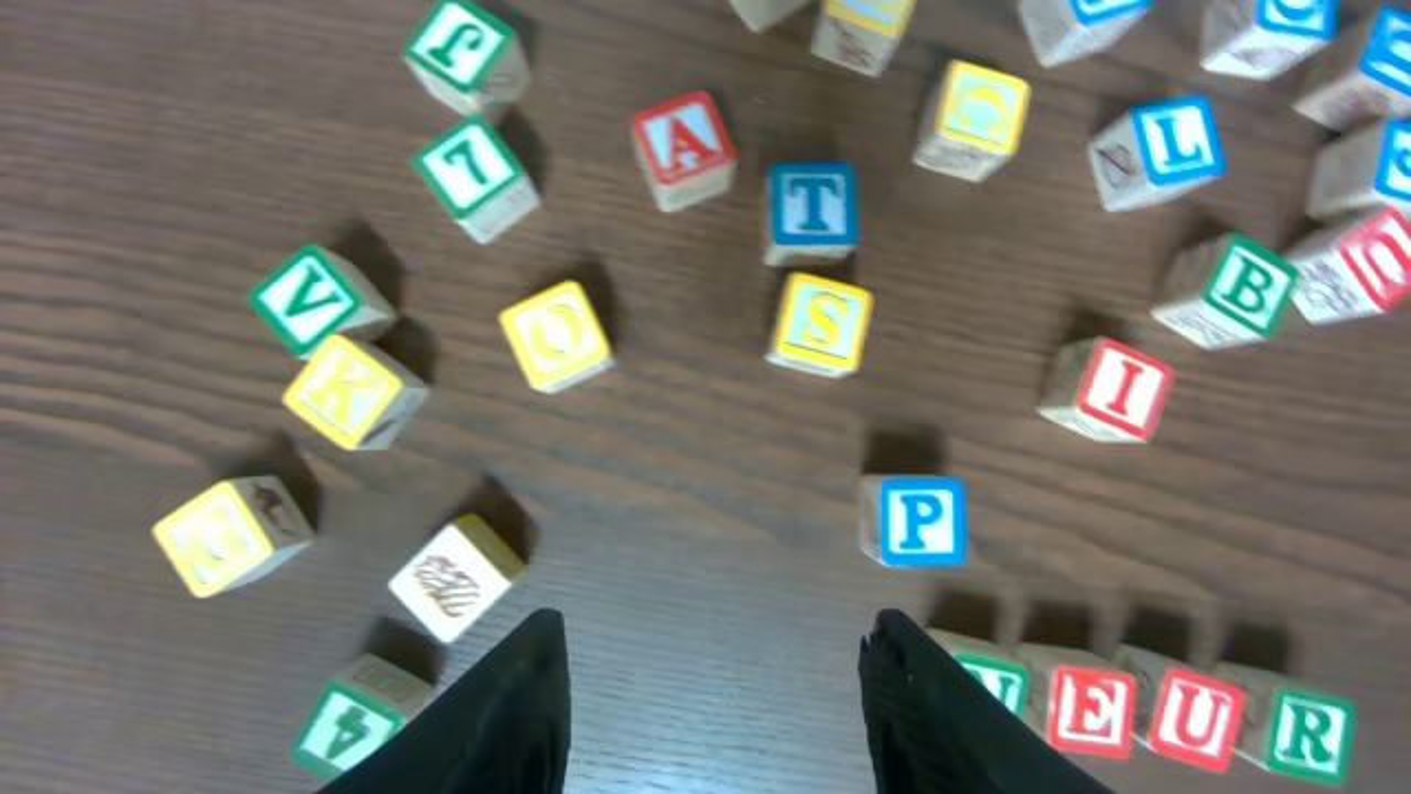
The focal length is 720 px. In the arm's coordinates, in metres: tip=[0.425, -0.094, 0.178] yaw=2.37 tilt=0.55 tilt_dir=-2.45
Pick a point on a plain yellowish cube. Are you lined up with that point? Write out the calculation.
Plain yellowish cube: at (237, 530)
Going straight down, the gripper lands at: (676, 525)
Error right in the image ≈ -0.150 m
Error up in the image ≈ -0.001 m
Image right, in the arm's axes = (cos(yaw), sin(yaw)) = (cos(2.37), sin(2.37)) = (-0.717, 0.697)
Image up, in the arm's axes = (-sin(yaw), cos(yaw)) = (-0.697, -0.717)
Move = error right * image right + error up * image up = -0.150 * (-0.717, 0.697) + (-0.001) * (-0.697, -0.717) = (0.108, -0.104) m
New position = tip + move = (0.425, -0.094) + (0.108, -0.104) = (0.533, -0.198) m
Length of the move = sqrt(0.108^2 + (-0.104)^2) = 0.150 m
Lined up (within 0.02 m)? 0.150 >= 0.02, so no
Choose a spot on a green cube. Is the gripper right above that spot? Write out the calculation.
Green cube: at (316, 301)
Going straight down, the gripper lands at: (676, 525)
Error right in the image ≈ -0.127 m
Error up in the image ≈ 0.079 m
Image right, in the arm's axes = (cos(yaw), sin(yaw)) = (cos(2.37), sin(2.37)) = (-0.717, 0.697)
Image up, in the arm's axes = (-sin(yaw), cos(yaw)) = (-0.697, -0.717)
Move = error right * image right + error up * image up = -0.127 * (-0.717, 0.697) + 0.079 * (-0.697, -0.717) = (0.036, -0.145) m
New position = tip + move = (0.425, -0.094) + (0.036, -0.145) = (0.461, -0.239) m
Length of the move = sqrt(0.036^2 + (-0.145)^2) = 0.149 m
Lined up (within 0.02 m)? 0.149 >= 0.02, so no
